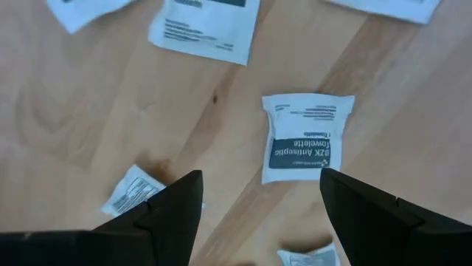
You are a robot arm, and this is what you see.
Tell me how wide the white sachet at (307, 115) is. A rough figure will do. -> 4 centimetres
